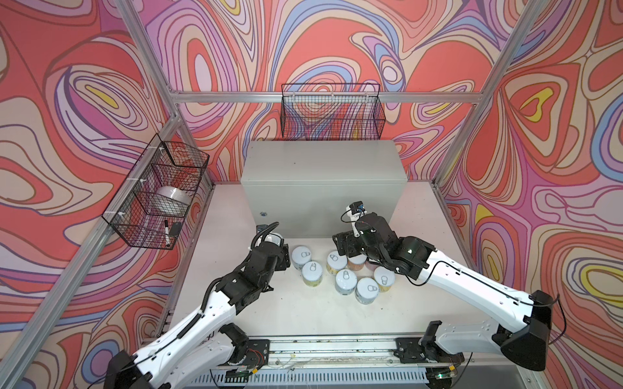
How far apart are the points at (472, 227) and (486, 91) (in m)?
0.537
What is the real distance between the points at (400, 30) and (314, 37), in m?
0.288
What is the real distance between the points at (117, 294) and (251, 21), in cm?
92.3
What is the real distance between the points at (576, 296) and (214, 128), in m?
1.313
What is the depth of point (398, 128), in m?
1.056
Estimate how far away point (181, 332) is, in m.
0.452
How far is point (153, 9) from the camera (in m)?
0.722
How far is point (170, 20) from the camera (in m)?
0.743
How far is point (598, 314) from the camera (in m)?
0.564
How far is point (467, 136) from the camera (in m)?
1.047
